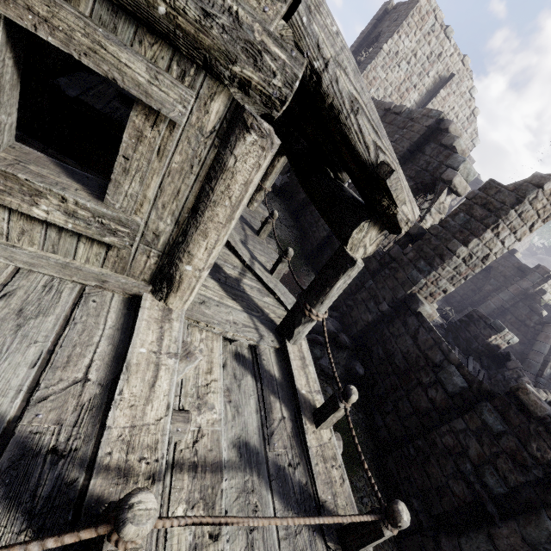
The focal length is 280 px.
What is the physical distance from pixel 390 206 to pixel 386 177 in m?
0.60

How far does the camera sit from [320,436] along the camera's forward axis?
11.1ft

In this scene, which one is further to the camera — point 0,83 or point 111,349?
point 111,349

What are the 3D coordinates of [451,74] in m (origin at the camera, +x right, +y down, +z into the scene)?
(11.84, -13.52, 18.53)

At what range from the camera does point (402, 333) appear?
8.23 metres

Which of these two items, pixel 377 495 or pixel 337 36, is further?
pixel 377 495

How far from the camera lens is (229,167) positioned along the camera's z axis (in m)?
2.29

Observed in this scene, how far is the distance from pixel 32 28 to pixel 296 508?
418 centimetres

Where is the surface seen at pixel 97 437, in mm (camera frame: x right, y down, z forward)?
(-1316, 1201, 2039)

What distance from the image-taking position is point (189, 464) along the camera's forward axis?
8.03ft

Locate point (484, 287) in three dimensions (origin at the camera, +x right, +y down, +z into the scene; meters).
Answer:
(15.30, 0.91, 20.19)

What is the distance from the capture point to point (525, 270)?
1859cm

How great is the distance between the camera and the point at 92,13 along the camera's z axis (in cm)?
169

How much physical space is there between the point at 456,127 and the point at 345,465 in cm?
1172

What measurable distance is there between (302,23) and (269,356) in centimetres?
359

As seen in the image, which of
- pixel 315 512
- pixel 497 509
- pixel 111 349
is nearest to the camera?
pixel 111 349

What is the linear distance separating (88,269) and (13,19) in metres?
1.81

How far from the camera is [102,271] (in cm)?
275

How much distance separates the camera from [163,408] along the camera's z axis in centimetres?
239

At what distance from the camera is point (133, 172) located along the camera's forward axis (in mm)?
2205

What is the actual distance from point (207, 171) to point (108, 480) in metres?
2.41

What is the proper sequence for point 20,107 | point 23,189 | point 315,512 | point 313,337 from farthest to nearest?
1. point 313,337
2. point 20,107
3. point 315,512
4. point 23,189

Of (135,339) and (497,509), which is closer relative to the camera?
(135,339)
